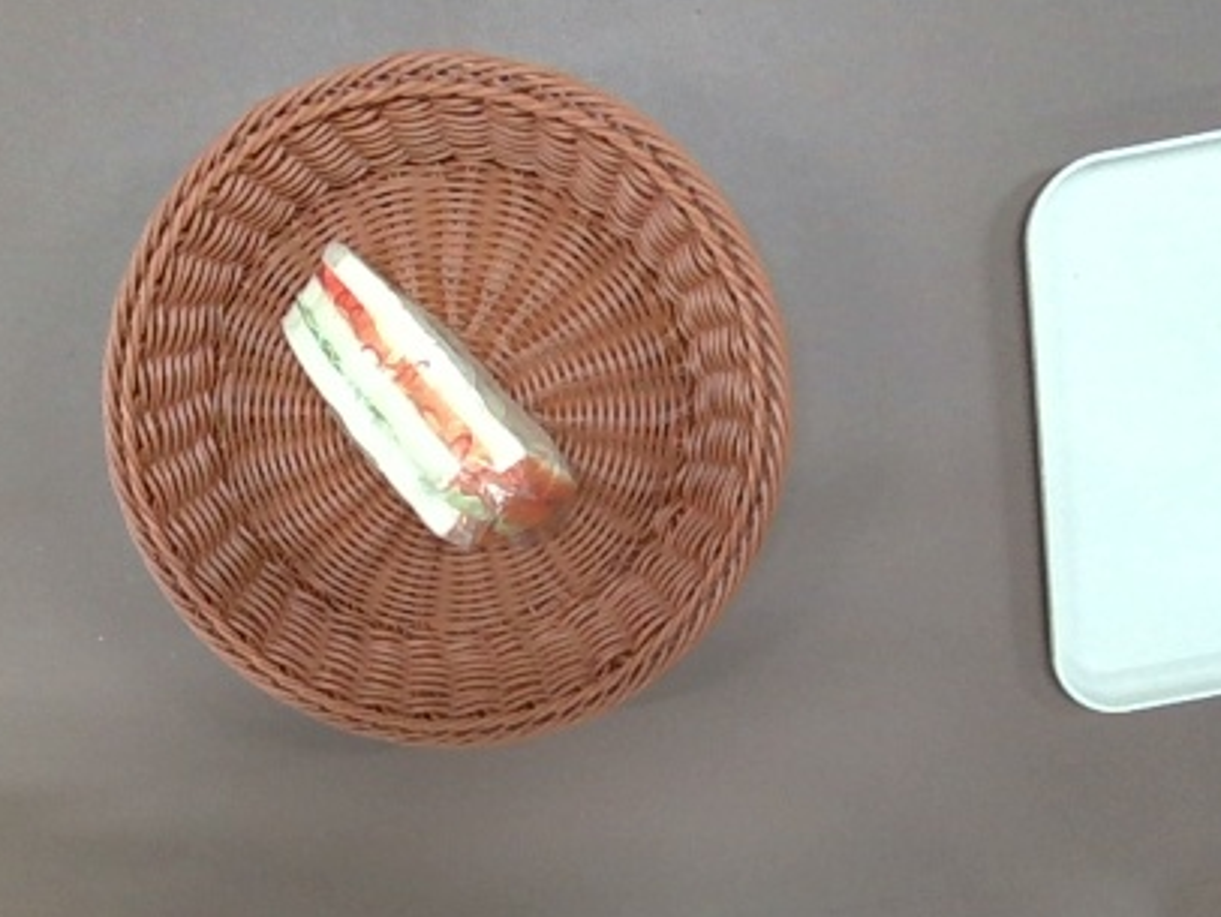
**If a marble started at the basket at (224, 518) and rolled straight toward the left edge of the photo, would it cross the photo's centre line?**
no

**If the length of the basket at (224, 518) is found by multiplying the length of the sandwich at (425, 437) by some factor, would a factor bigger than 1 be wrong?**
no

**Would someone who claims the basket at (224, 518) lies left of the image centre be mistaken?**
no

